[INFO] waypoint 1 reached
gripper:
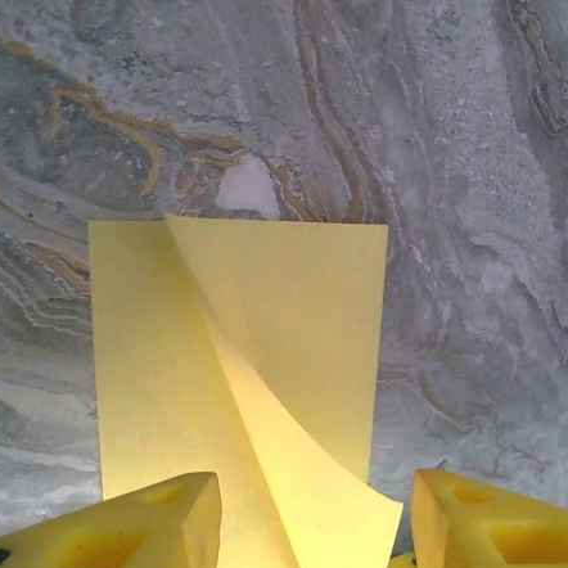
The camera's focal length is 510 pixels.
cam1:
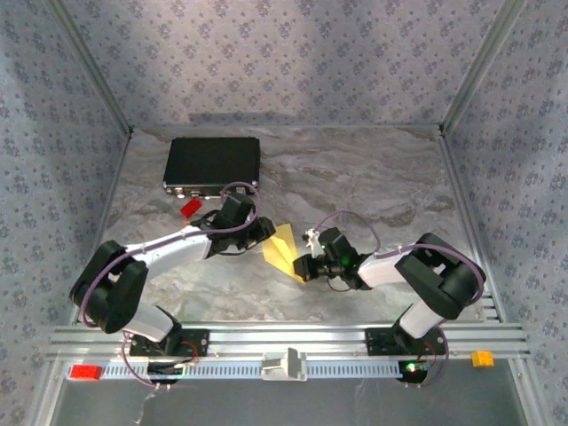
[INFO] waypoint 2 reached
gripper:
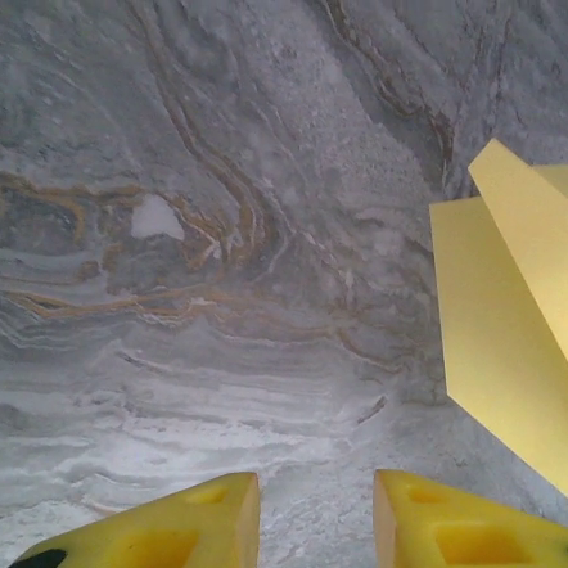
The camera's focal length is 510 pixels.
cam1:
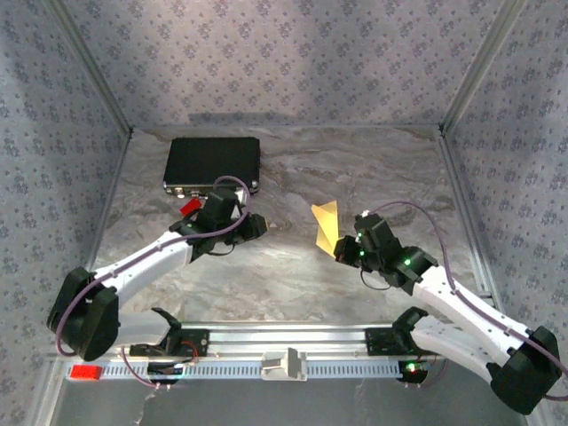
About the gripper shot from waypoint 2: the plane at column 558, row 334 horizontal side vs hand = right
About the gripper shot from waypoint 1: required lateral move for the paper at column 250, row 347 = left
